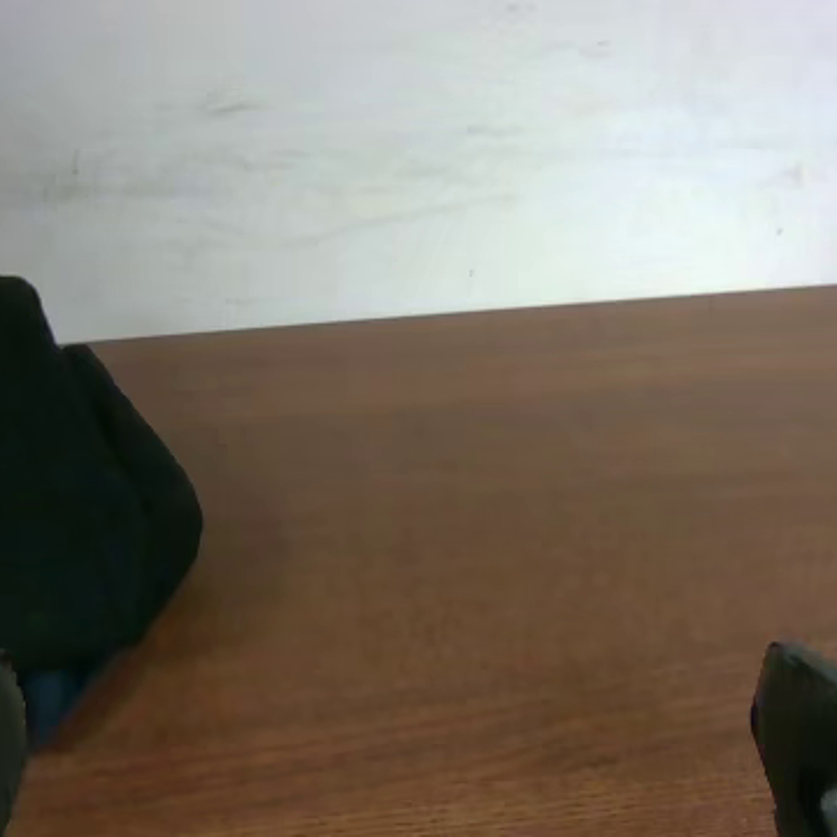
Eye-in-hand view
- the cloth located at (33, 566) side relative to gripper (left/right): left
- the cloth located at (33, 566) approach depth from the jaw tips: 164 millimetres
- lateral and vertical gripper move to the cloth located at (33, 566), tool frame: left by 139 millimetres, then down by 105 millimetres
